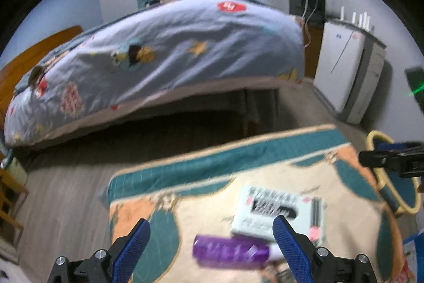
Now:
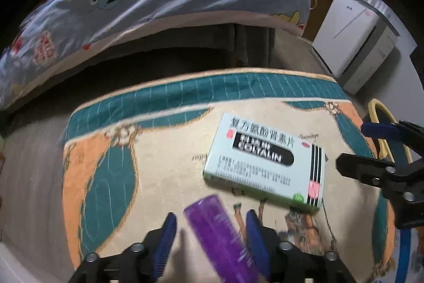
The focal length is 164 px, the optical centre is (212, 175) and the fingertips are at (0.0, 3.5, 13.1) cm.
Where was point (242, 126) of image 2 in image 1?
[257, 194]
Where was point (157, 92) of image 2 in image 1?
[191, 167]
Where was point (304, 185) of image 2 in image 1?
[306, 231]
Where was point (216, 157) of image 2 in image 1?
[239, 220]
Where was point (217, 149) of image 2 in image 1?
[239, 214]
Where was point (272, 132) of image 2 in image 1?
[280, 195]
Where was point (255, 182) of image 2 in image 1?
[268, 235]
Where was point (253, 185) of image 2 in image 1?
[267, 238]
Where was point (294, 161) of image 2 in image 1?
[297, 215]
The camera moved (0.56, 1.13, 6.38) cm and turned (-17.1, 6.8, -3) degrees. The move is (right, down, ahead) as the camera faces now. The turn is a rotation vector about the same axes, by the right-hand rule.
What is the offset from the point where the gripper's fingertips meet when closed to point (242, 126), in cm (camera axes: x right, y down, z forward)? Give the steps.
Match in image 1: (257, 194)
Lens distortion: too large to triangulate
Estimated depth ≈ 15.8 cm
Right of the camera ≈ 3.0 cm
Down from the camera ≈ -4.9 cm
From the fingertips = (right, down, depth) - fingertips = (3.0, -4.9, 15.8) - (0.0, 3.5, 13.1) = (3.0, -8.4, 2.7) cm
Would the fingertips close on that exact spot? no
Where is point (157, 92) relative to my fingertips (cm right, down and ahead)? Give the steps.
Match in image 1: (191, 167)
Lens distortion: too large to triangulate
Estimated depth ≈ 17.7 cm
Right of the camera ≈ -6.8 cm
Down from the camera ≈ -10.3 cm
From the fingertips = (right, down, depth) - fingertips = (-6.8, -10.3, 17.7) - (0.0, 3.5, 13.1) = (-6.8, -13.8, 4.6) cm
Would the fingertips close on that exact spot? no
